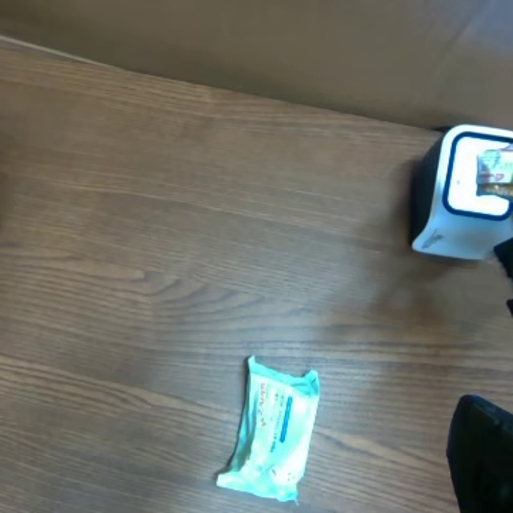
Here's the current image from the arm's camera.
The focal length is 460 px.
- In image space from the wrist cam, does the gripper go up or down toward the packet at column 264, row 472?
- down
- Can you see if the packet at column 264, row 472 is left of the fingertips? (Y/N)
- N
